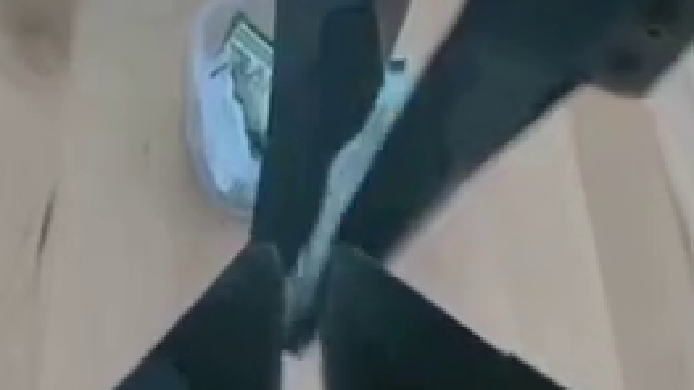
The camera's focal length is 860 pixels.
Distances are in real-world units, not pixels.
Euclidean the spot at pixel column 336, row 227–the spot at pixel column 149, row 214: 21 cm.
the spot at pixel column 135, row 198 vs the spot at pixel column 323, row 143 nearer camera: The spot at pixel column 323, row 143.
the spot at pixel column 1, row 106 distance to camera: 33 cm.
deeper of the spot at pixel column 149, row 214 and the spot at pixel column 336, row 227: The spot at pixel column 149, row 214.
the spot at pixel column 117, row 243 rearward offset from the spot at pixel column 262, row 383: 25 cm.
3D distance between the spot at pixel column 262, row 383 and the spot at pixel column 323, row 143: 7 cm.
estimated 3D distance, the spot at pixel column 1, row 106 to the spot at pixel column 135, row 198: 7 cm.
